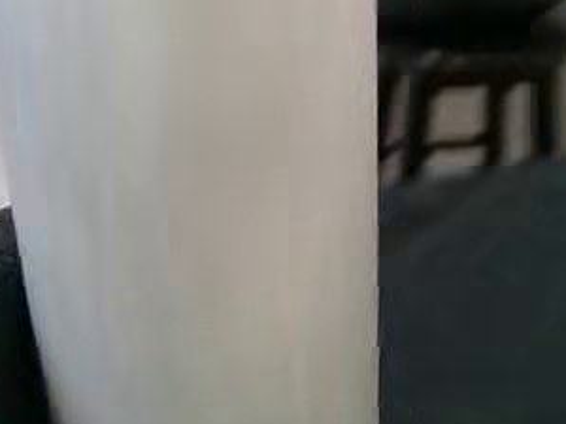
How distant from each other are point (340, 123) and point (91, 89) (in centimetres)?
2.1

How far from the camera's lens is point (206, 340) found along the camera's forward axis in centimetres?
6.7

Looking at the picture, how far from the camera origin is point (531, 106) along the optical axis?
900mm

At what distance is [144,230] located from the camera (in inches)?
2.47

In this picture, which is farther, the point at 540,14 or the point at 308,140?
the point at 540,14

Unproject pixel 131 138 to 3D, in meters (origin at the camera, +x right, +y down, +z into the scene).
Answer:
(-0.012, -0.006, 0.060)

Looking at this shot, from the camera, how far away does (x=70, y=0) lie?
0.190 feet

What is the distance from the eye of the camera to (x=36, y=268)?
2.72 inches

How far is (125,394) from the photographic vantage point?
0.069 m

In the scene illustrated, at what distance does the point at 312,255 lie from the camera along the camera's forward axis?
0.068 meters

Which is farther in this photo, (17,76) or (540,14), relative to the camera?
(540,14)

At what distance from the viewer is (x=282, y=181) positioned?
0.210ft

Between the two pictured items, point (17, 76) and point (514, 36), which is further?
point (514, 36)

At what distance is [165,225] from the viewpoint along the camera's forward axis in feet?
0.205

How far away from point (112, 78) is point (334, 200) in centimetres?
2.2

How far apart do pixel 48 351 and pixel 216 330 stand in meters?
0.018

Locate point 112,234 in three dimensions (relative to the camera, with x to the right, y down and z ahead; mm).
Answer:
(-14, 2, 63)

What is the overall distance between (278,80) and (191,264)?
0.055 ft

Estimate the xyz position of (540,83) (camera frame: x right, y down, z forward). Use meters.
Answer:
(0.301, -0.152, 0.881)

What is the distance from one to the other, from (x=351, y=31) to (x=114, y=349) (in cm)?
3.4
